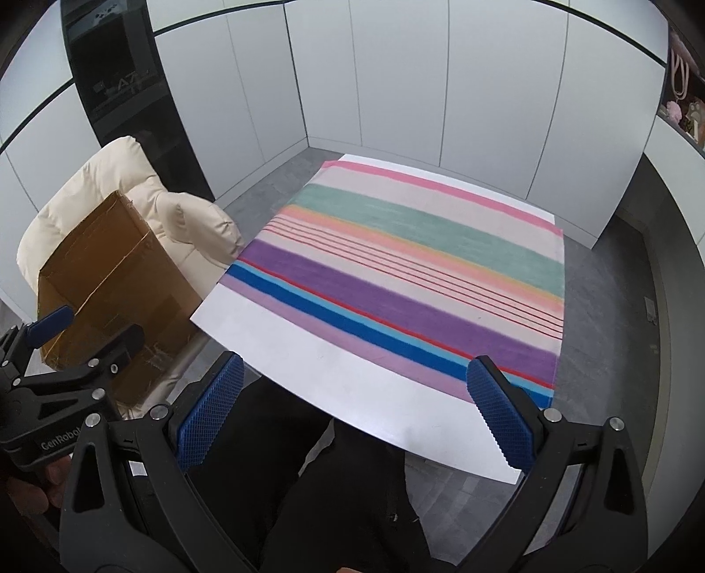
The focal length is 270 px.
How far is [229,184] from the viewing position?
1.302m

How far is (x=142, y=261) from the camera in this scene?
0.286 m

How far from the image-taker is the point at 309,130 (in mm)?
1558

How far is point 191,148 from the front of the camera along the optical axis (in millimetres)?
995

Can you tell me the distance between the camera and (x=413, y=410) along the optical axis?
296 millimetres

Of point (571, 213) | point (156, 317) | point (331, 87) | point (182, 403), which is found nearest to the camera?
point (182, 403)

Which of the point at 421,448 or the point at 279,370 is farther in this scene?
the point at 279,370

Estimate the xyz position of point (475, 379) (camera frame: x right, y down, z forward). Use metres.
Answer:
(0.050, 0.042, 0.099)

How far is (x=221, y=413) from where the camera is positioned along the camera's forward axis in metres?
0.083

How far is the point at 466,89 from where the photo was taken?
2.843ft

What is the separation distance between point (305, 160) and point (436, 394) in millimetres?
1579

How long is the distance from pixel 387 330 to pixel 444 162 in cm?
115.1

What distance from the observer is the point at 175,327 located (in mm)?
381

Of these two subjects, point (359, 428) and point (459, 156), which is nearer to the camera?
point (359, 428)

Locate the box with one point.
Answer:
(110,273)

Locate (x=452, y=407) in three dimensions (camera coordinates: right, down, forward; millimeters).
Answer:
(122, 161, 292)

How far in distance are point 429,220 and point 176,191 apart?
1170mm

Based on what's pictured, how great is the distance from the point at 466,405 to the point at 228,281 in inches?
16.38
